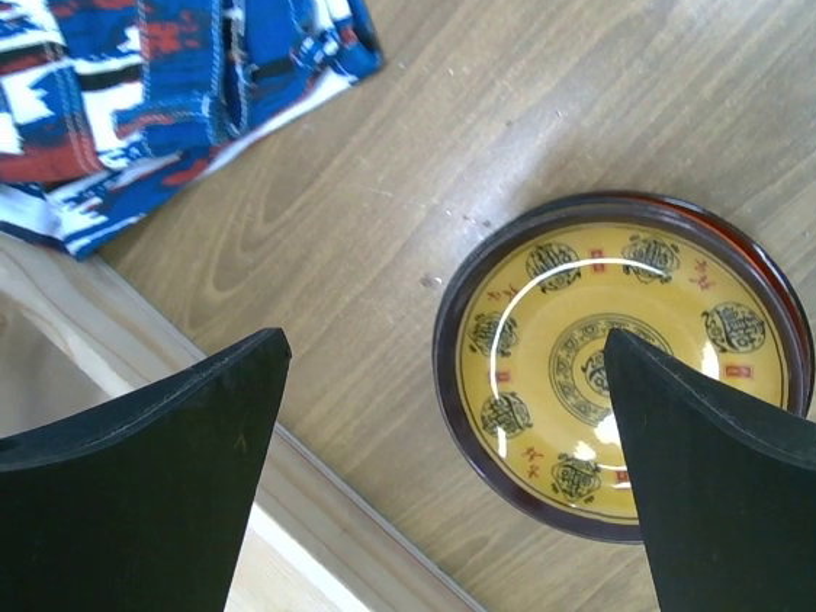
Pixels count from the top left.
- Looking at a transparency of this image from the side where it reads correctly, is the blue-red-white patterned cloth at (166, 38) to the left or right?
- left
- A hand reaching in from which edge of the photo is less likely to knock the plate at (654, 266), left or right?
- left
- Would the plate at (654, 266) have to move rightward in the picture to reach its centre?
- no
